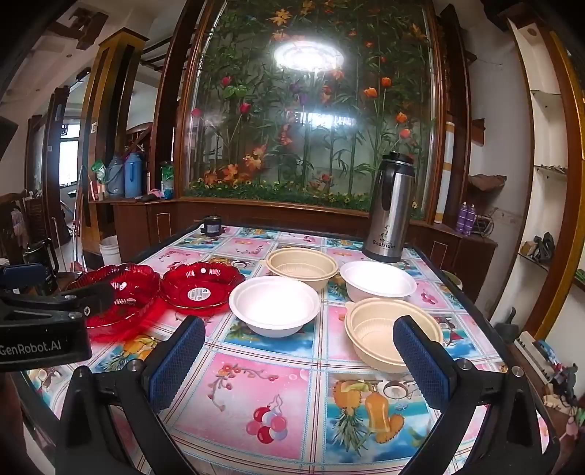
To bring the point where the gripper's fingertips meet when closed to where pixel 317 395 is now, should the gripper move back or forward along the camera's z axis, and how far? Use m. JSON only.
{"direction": "forward", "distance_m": 0.087}

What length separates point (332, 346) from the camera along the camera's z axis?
0.297 m

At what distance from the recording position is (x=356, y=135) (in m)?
1.298

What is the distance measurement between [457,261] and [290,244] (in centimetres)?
126.9

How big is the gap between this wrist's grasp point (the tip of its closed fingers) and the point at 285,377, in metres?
0.160

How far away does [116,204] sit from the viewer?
4.344 ft

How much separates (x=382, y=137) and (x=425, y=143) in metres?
0.330

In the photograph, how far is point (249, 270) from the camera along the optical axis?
49.6 cm

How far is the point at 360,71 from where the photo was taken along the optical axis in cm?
111.3

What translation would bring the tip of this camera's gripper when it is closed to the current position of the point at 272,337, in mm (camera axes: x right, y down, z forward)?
(-36, 82, 166)

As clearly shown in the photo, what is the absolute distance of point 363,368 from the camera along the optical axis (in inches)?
10.21

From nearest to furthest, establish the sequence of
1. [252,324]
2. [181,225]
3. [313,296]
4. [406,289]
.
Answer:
[252,324]
[313,296]
[406,289]
[181,225]

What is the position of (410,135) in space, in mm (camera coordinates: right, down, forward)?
(760, -793, 1253)

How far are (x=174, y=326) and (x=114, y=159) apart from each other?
189.1 centimetres

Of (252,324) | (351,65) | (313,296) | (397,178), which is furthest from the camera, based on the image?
(351,65)

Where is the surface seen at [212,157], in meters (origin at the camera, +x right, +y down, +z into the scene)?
(-0.601, -0.656, 1.398)

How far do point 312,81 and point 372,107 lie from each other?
0.430m

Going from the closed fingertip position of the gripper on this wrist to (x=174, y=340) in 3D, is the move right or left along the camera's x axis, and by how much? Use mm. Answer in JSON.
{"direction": "left", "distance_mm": 53}

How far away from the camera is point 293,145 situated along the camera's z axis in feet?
4.408

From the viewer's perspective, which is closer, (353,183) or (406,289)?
(406,289)

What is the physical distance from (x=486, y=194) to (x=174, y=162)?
7.623 feet

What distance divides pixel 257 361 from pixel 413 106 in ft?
5.550

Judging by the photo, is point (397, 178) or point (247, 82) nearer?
point (397, 178)

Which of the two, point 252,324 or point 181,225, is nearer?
point 252,324

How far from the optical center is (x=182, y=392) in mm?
191

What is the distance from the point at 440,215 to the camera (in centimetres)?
146.5

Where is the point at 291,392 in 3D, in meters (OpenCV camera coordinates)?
(-0.008, 0.159, 0.219)
